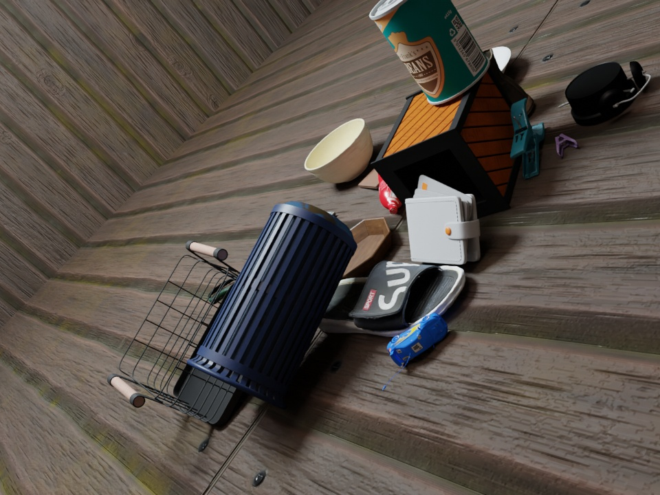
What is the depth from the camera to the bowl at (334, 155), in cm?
126.7
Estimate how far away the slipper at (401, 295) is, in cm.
83.8
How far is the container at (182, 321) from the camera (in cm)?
93.6
